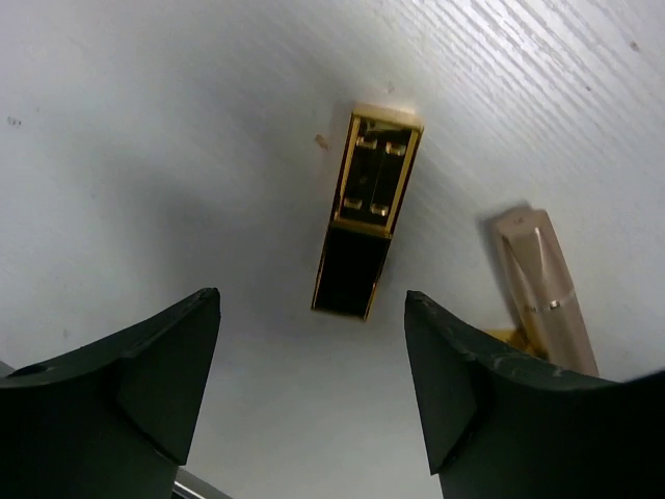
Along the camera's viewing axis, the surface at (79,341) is 8 in out.
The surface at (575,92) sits 5 in from the camera.
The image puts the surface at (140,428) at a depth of 3 in.
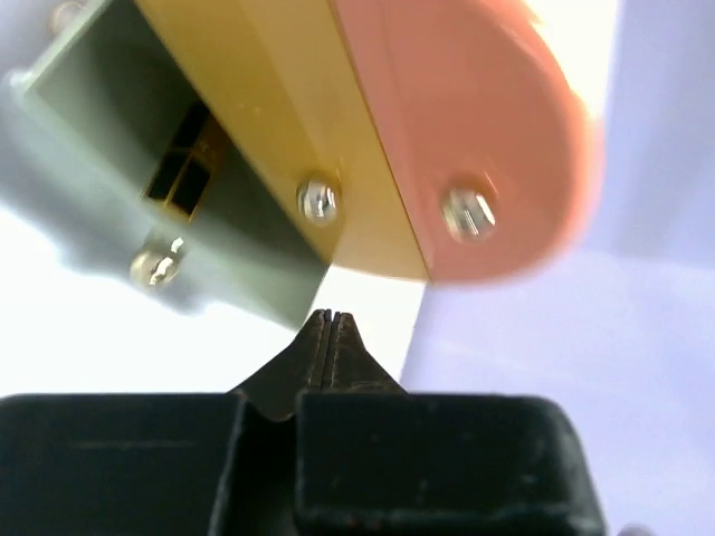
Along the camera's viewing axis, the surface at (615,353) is 29 in out.
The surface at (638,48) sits 16 in from the camera.
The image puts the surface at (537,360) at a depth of 31 in.
